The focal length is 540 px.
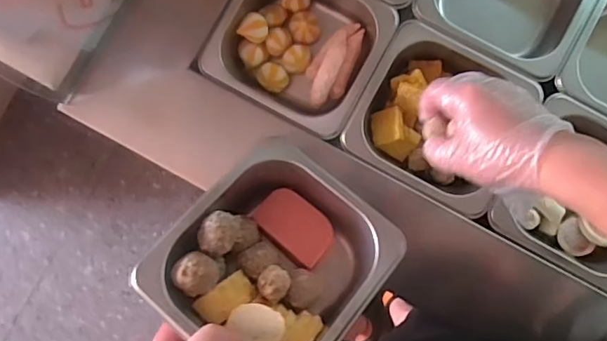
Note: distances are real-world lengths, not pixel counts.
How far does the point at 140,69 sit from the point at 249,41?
0.399 feet

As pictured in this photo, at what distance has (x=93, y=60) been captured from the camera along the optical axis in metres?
0.606

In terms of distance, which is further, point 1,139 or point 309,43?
point 1,139

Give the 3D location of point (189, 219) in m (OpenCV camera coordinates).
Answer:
(-0.093, 0.039, 0.474)

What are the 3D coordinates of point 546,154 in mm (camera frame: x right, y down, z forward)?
(174, -12, 372)

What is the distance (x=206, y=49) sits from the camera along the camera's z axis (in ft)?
1.965

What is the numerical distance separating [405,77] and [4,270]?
1212mm

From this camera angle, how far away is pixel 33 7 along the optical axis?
57.6 centimetres

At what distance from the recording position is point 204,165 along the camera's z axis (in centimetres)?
60.1

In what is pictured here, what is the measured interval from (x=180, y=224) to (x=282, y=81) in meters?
0.230

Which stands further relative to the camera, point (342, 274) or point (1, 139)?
point (1, 139)

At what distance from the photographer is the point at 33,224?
143.7 centimetres

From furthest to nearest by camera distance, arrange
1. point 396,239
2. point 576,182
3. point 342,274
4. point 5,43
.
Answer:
point 5,43 > point 342,274 > point 396,239 > point 576,182

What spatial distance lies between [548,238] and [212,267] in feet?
1.235

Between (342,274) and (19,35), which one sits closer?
(342,274)

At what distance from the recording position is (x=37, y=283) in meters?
1.430

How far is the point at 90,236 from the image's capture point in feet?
4.617

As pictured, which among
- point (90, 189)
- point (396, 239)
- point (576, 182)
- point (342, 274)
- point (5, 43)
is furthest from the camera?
point (90, 189)

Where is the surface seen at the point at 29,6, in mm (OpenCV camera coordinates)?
(-278, -170, 574)

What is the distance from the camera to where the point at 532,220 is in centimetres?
56.8

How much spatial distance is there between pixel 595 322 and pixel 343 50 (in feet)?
1.338

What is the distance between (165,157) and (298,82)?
17.6 cm

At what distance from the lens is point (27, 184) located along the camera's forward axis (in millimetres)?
1437
